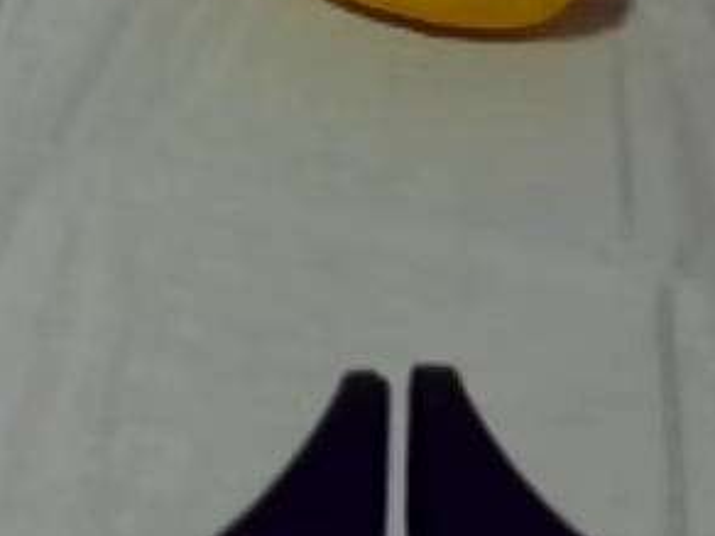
The depth of point (172, 434) is 281 mm.
Point (552, 130) appears at a camera distance of 385 mm.
Comparing point (517, 6) with point (520, 358), the nearer to the camera is point (520, 358).
The camera is separated from point (246, 101) by 372 mm.
Seen from the camera, point (319, 402) lies at a depth of 295 mm.
